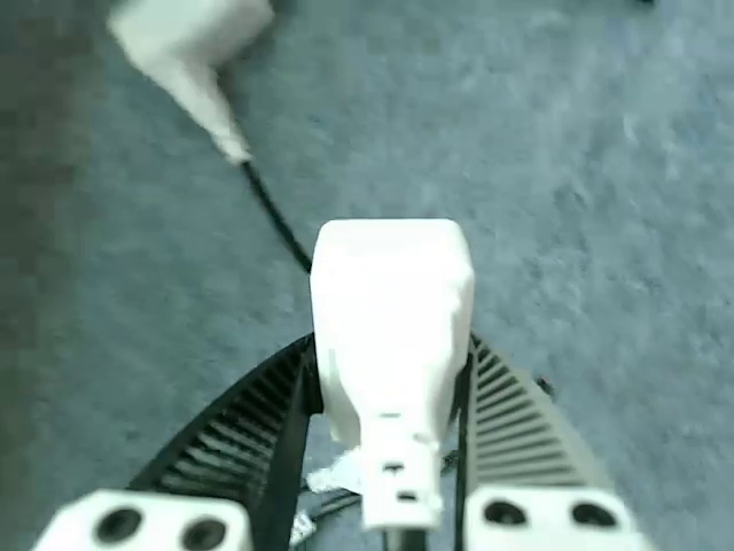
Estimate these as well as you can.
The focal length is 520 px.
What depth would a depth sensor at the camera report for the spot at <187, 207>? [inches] approx. 8.9 in
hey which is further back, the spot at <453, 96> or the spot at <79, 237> the spot at <79, 237>
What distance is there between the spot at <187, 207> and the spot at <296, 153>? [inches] approx. 2.2 in
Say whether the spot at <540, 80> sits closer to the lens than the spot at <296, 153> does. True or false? true
